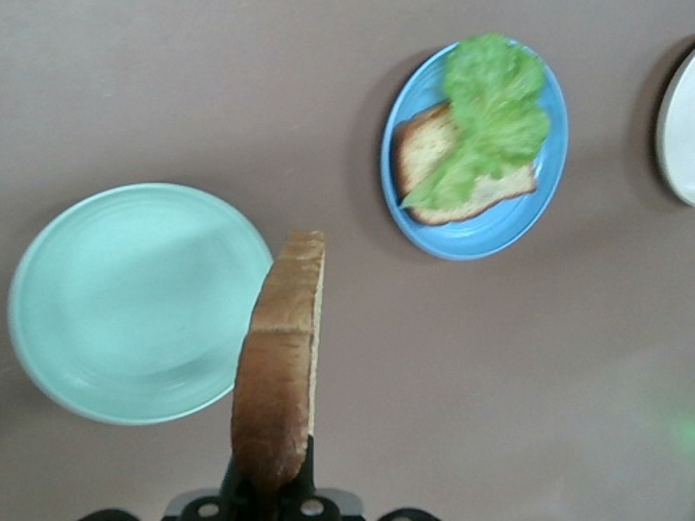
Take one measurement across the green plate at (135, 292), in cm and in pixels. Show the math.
Real size ≈ 19.6 cm
Opposite edges: (95, 419), (169, 185)
Size in the image = √((169 - 95)² + (419 - 185)²) = 245 px
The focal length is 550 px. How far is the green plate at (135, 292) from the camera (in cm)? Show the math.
Depth = focal length × real size / size in the image = 550 × 19.6 / 245 = 44.0 cm
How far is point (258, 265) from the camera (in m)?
0.46
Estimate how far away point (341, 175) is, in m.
0.48
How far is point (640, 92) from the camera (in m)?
0.57
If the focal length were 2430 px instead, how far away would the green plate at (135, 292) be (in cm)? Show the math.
Depth = focal length × real size / size in the image = 2430 × 19.6 / 245 = 194.4 cm
